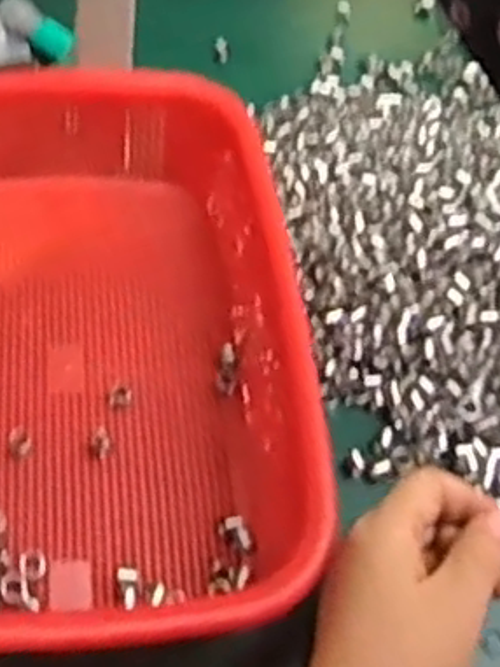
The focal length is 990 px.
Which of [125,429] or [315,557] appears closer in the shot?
[315,557]

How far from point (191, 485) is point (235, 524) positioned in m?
0.03

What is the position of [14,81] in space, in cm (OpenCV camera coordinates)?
(-12.3, -13.1, 49.8)

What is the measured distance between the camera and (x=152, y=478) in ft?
1.52

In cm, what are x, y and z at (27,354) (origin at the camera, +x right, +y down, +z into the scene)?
(-11.1, 1.1, 48.9)

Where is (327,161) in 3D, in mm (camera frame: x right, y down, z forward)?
(45, -100, 578)

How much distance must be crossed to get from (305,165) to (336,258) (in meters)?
0.07

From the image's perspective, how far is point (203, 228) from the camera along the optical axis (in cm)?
54.9

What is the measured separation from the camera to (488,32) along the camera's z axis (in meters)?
0.23

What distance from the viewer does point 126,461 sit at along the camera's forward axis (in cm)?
46.5

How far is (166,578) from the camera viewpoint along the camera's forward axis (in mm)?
442

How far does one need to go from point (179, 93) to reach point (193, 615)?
0.27m

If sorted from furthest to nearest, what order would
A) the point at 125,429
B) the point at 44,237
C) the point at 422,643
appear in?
the point at 44,237, the point at 125,429, the point at 422,643

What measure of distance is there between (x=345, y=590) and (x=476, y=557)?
5.2cm

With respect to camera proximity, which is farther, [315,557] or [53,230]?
[53,230]

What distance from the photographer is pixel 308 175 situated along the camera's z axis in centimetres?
57.3

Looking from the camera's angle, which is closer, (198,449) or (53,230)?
(198,449)

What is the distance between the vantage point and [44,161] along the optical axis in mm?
546

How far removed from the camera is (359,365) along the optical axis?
0.52 metres

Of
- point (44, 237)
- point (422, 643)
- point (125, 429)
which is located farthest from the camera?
point (44, 237)

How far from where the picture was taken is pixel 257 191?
0.48 m

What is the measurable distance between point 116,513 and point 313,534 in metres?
0.10

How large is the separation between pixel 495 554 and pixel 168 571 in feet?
0.44
